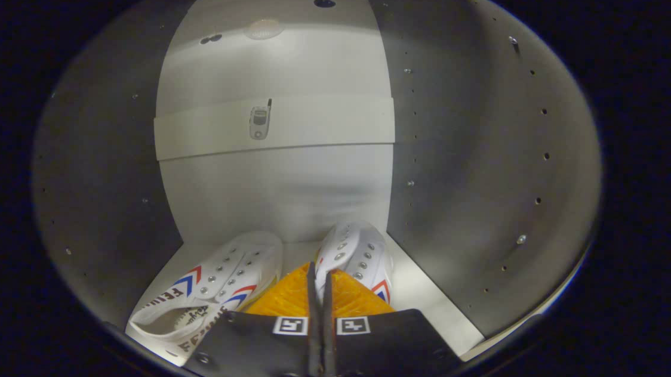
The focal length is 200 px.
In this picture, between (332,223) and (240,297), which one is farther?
(332,223)

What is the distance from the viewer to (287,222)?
25.4cm

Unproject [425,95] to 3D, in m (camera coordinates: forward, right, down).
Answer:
(0.164, 0.093, -0.107)

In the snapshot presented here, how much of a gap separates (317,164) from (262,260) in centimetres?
14.2

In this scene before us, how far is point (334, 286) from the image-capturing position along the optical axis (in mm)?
109

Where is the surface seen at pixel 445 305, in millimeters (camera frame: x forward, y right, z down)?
(135, 110, 131)

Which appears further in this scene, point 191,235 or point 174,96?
point 191,235

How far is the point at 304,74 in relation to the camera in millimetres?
201

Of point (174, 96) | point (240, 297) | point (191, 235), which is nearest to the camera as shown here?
point (240, 297)

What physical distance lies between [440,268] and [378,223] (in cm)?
13.2

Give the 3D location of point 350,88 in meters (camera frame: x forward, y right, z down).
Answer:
(0.216, 0.021, -0.144)

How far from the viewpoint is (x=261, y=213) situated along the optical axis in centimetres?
24.4

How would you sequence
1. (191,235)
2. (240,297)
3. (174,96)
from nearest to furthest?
(240,297) < (174,96) < (191,235)

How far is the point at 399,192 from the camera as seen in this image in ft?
0.811

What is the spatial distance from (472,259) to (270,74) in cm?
30.5

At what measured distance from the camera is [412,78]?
176mm

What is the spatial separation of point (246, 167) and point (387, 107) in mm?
199

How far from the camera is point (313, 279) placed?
120 millimetres

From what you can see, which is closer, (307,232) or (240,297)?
(240,297)

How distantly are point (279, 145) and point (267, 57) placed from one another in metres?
0.139

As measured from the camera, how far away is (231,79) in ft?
0.598

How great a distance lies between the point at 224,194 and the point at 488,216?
0.281 m

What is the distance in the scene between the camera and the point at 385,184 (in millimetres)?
263
